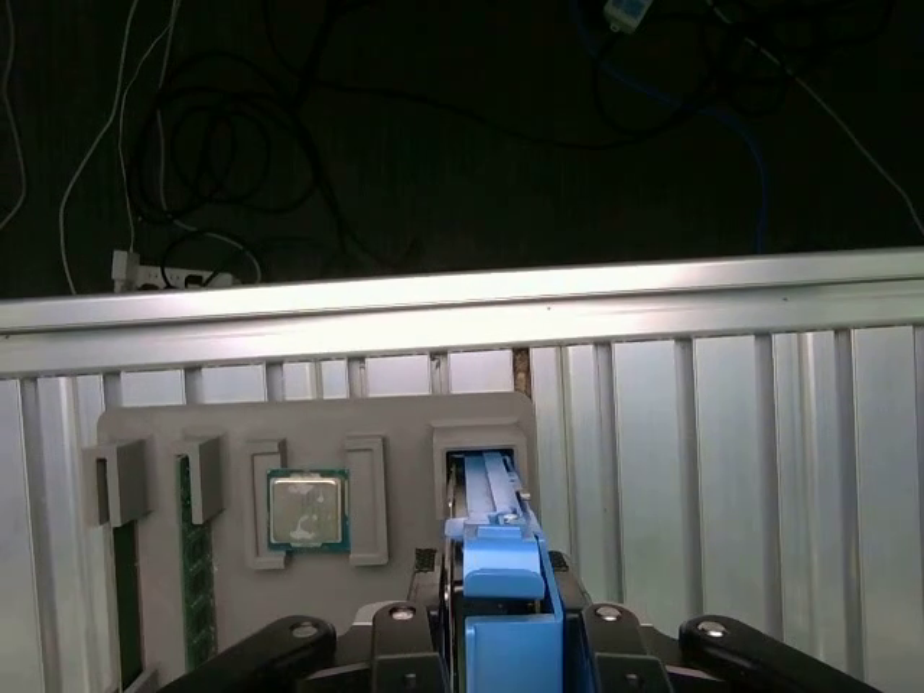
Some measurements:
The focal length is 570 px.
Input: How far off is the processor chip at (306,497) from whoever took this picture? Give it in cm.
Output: The processor chip at (306,497) sits about 26.1 centimeters away.
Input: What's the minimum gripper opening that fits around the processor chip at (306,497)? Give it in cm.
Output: About 3.5 centimeters.
